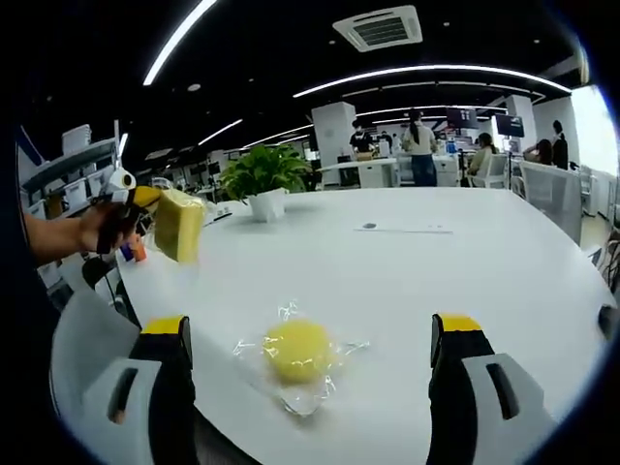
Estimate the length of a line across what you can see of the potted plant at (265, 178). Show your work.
Actual size ≈ 28.0 cm
Endpoints: (248, 199), (291, 148)
Size in pixels = √((291 - 248)² + (199 - 148)²) = 67 px
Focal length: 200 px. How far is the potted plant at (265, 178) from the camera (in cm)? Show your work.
Depth = focal length × actual size / size in pixels = 200 × 28.0 / 67 = 83.6 cm
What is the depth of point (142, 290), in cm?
44.2
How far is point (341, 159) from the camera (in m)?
4.76
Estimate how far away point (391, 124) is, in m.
5.40
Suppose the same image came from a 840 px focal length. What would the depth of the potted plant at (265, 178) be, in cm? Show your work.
Depth = focal length × actual size / size in pixels = 840 × 28.0 / 67 = 351.0 cm
